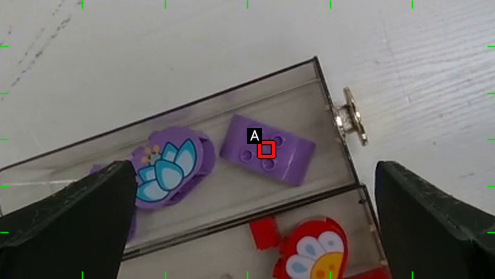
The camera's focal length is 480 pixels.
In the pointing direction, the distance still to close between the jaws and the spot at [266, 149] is 4.2 in.
